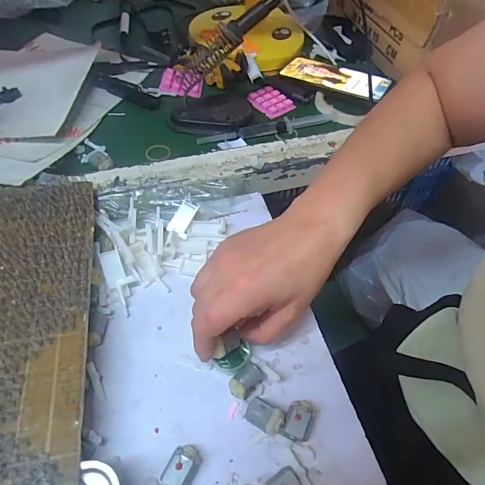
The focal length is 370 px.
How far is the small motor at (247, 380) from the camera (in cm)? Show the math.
Edges: (258, 366), (232, 395)
Real span across the line of sight ≈ 3.1 cm
Span in the image = √((258 − 232)² + (395 − 366)²) = 39 px
Depth = focal length × real span ÷ span in the image = 370 × 3.1 ÷ 39 = 29.4 cm
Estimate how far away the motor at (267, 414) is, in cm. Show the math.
Edges: (247, 407), (282, 425)
Real span across the line of sight ≈ 3.0 cm
Span in the image = √((282 − 247)² + (425 − 407)²) = 39 px
Depth = focal length × real span ÷ span in the image = 370 × 3.0 ÷ 39 = 28.5 cm
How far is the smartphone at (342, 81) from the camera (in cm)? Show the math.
Edges: (285, 66), (386, 92)
Real span across the line of sight ≈ 15.8 cm
Span in the image = √((386 − 285)² + (92 − 66)²) = 104 px
Depth = focal length × real span ÷ span in the image = 370 × 15.8 ÷ 104 = 56.2 cm
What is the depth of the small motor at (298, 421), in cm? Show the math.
Edges: (304, 400), (294, 441)
Real span across the line of sight ≈ 3.2 cm
Span in the image = √((304 − 294)² + (441 − 400)²) = 42 px
Depth = focal length × real span ÷ span in the image = 370 × 3.2 ÷ 42 = 28.2 cm
